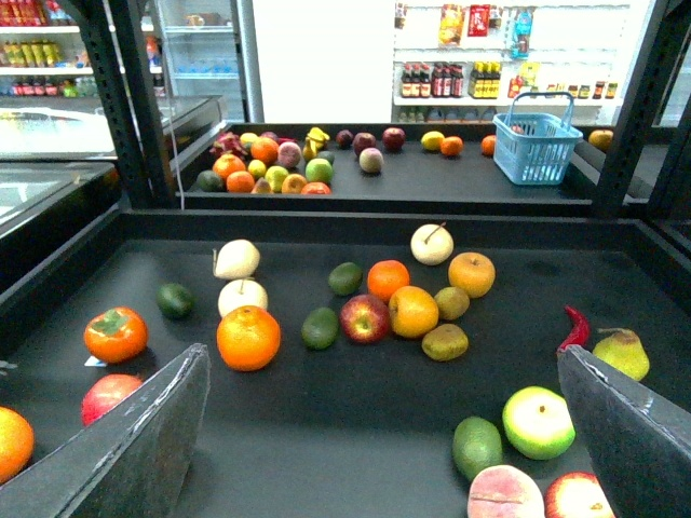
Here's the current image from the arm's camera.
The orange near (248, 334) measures four inches across.
